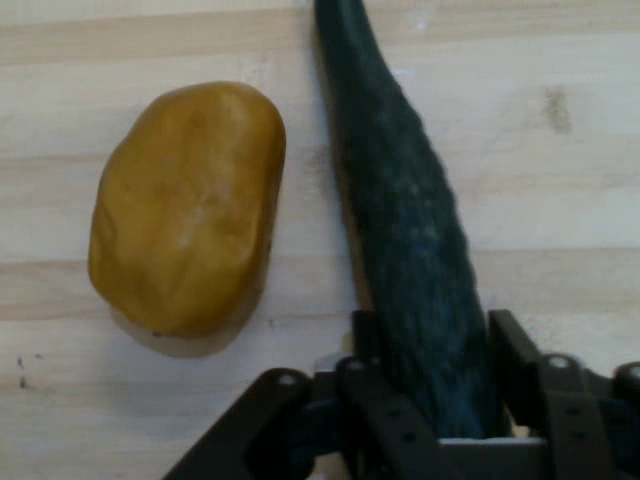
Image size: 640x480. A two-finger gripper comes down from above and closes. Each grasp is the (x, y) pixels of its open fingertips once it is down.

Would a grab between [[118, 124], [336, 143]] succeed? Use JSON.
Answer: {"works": true}

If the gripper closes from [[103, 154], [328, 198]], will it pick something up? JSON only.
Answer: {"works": true}

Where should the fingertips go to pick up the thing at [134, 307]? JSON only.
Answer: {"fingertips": [[81, 206], [323, 212]]}

